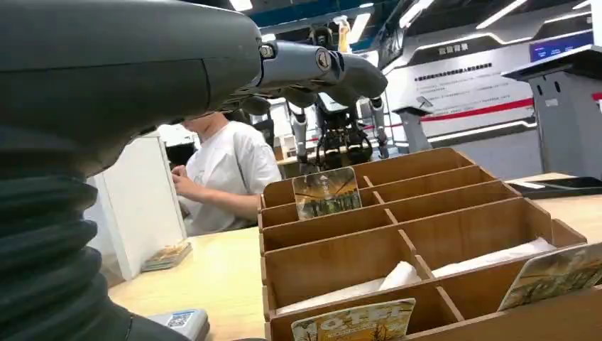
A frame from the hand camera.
Camera distance of the surface at <226, 159>, in inches? Round it. Estimated at 32 in.
